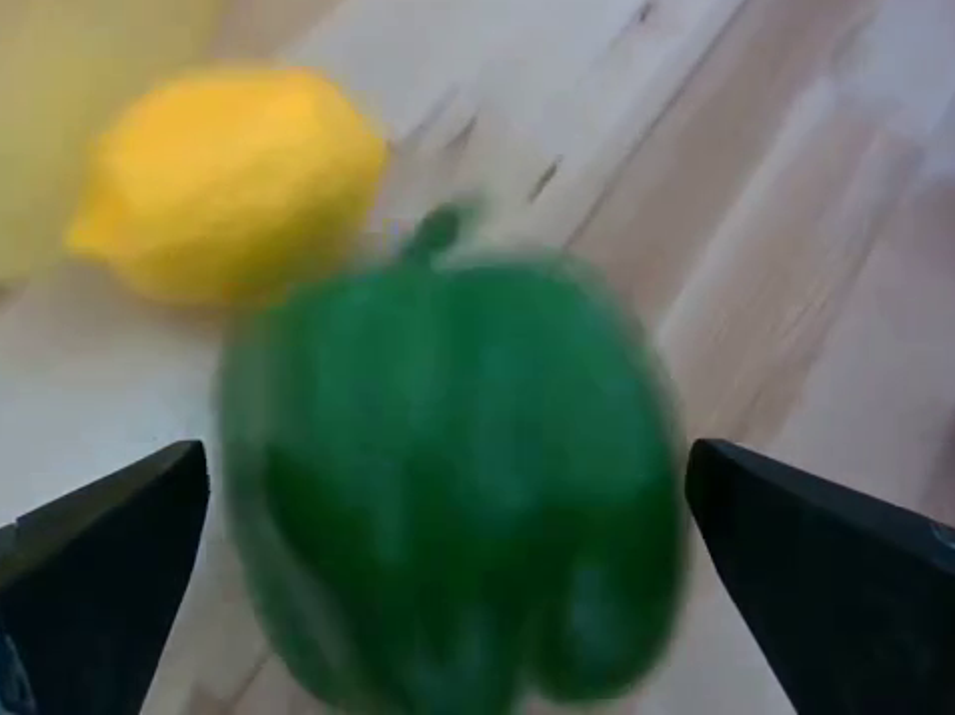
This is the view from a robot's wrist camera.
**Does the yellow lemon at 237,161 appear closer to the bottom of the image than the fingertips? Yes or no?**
No.

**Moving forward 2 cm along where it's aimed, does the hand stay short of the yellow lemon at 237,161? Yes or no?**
Yes

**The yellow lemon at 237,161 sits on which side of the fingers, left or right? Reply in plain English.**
With the gripper as reference, the yellow lemon at 237,161 sits to the left.

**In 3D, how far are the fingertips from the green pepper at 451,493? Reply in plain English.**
Right now, the green pepper at 451,493 is 22 mm from the gripper tips.

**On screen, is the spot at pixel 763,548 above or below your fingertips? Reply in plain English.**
The spot at pixel 763,548 appears below the fingertips in the frame.

